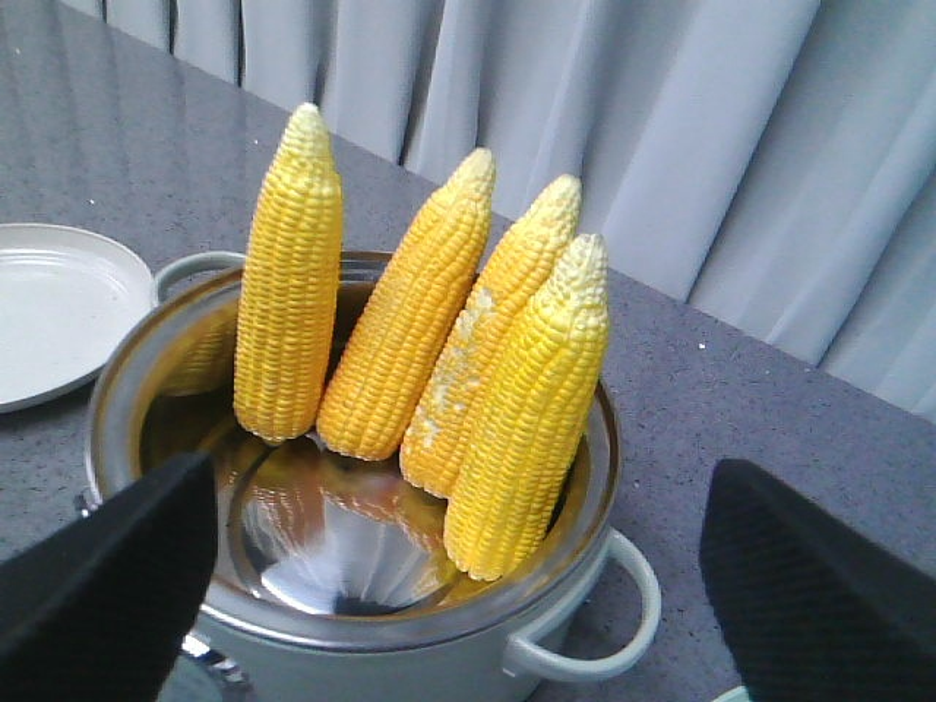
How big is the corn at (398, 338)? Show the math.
Physical size ~ 18.3 cm
Edge pixels: (345, 455), (484, 150)
Size in pixels = sqrt((484 - 345)**2 + (455 - 150)**2) = 335 px
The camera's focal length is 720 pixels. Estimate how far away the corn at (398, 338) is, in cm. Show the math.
Depth = focal length * physical size / size in pixels = 720 * 18.3 / 335 = 39.3 cm
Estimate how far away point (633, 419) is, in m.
0.558
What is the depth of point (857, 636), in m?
0.079
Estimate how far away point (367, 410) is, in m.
0.392
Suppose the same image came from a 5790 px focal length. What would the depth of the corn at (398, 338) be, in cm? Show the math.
Depth = focal length * physical size / size in pixels = 5790 * 18.3 / 335 = 316.3 cm
